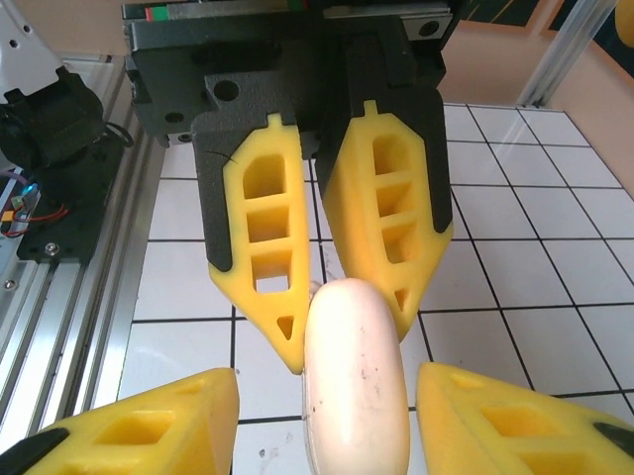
closer one? the point at column 118, row 135 / the point at column 265, row 397
Answer in a sentence.
Of the point at column 265, row 397 and the point at column 118, row 135, the one nearer the lens is the point at column 265, row 397.
closer one? the point at column 141, row 335 / the point at column 80, row 41
Answer in a sentence.
Of the point at column 80, row 41 and the point at column 141, row 335, the one nearer the lens is the point at column 141, row 335.
closer one? the point at column 97, row 346 / the point at column 175, row 75
Answer in a sentence.
Of the point at column 175, row 75 and the point at column 97, row 346, the one nearer the lens is the point at column 175, row 75.
What depth does the camera see the point at column 444, row 29 at? Answer in a sentence.
The camera sees the point at column 444, row 29 at a depth of 11.9 cm.
What's the as-the-crow-flies distance from the point at column 141, row 335 to the point at column 175, row 75? Answer in a sentence.
A string stretched from the point at column 141, row 335 to the point at column 175, row 75 would measure 33.1 cm.
Length of the straight line joining the point at column 97, row 346 and the point at column 265, row 397? Answer in a sentence.
Measured point to point, the point at column 97, row 346 and the point at column 265, row 397 are 16.7 cm apart.
How long would a straight line from the point at column 118, row 135 to the point at column 80, row 41 be? Answer in a sentence.
A string stretched from the point at column 118, row 135 to the point at column 80, row 41 would measure 24.1 cm.
